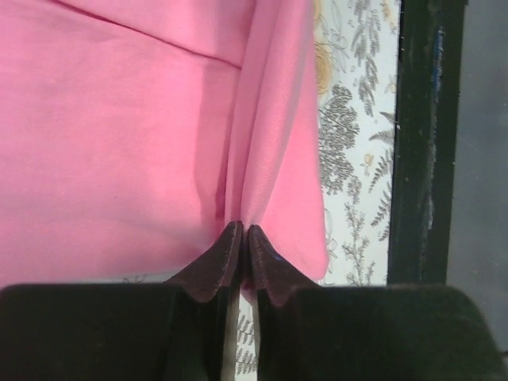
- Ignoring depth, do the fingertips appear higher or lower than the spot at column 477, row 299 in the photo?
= Higher.
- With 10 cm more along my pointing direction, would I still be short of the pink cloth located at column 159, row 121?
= No.
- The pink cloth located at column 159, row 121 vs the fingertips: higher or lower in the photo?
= Higher.
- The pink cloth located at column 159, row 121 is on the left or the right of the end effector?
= left
